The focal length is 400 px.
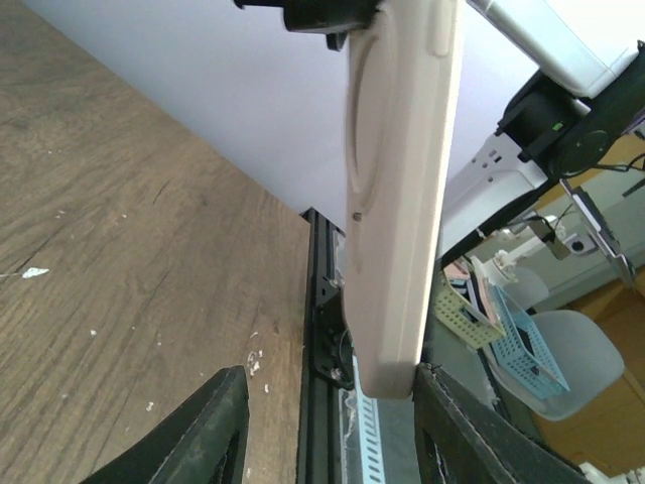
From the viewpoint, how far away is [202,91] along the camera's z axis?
68.5 cm

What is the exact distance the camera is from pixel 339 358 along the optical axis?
20.49 inches

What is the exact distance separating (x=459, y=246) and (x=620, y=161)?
16.13 inches

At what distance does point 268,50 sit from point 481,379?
787mm

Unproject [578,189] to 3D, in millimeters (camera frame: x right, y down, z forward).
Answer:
(467, -104, 724)

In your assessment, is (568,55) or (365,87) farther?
(568,55)

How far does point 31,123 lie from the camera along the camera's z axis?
0.430m

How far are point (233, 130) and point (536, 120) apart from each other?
512mm

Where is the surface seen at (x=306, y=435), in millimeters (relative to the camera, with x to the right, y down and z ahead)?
(-21, 203, 421)

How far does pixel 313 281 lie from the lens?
0.630 m

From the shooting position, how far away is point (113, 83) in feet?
1.970

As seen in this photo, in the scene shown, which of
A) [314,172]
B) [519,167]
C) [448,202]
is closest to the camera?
[519,167]

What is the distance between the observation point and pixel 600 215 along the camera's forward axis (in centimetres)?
70.0

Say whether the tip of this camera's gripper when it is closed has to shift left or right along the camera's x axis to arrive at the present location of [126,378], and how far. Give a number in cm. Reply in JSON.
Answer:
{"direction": "left", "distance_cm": 16.6}

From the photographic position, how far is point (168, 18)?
0.624m

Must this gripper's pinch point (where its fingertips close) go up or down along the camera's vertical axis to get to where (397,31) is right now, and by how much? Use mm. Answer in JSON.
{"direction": "up", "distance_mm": 82}

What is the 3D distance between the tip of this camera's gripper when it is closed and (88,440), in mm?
269

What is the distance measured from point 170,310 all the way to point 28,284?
0.405 feet

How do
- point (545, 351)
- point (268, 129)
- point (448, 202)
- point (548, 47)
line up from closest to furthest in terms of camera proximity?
point (548, 47) → point (448, 202) → point (268, 129) → point (545, 351)

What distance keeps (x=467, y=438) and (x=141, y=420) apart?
1.037 ft

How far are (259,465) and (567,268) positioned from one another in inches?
132.78

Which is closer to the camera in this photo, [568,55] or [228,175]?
[568,55]

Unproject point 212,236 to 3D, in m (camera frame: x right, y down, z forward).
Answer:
(-0.153, -0.012, 0.527)

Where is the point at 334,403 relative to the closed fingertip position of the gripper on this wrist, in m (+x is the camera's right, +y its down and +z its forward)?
(0.009, 0.158, 0.386)

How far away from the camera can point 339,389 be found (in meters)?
0.504

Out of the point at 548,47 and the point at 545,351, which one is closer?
the point at 548,47

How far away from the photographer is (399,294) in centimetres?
8.8
